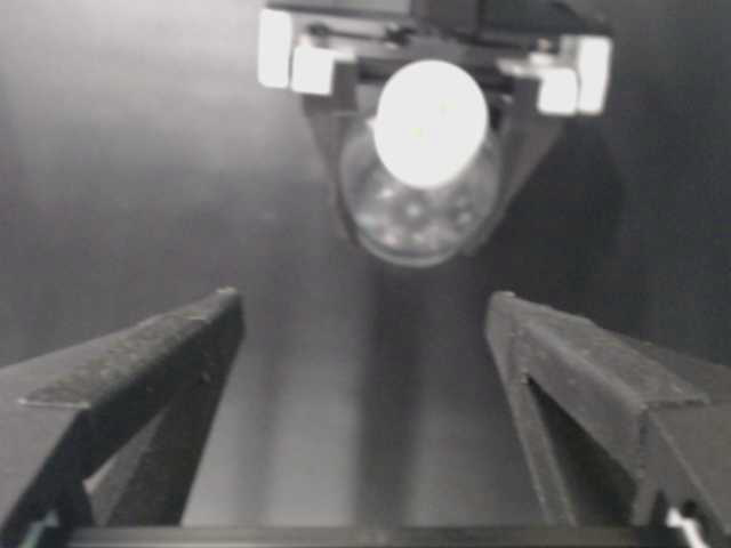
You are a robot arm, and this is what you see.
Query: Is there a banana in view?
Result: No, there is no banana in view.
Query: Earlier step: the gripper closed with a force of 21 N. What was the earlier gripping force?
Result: 21 N
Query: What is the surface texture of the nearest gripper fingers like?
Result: They look rough and speckled, with worn edges.
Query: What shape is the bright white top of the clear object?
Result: It is round, appearing slightly oval.
Query: Estimate the distance between the camera and the white cap near (430, 122). [centimetres] Roughly is fine. Leave out the unit.
Result: 23
